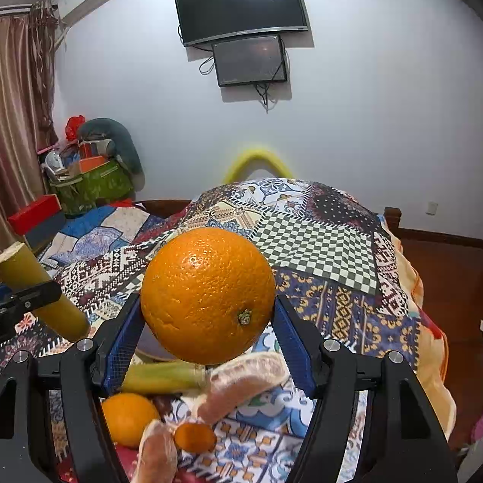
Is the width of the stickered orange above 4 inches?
No
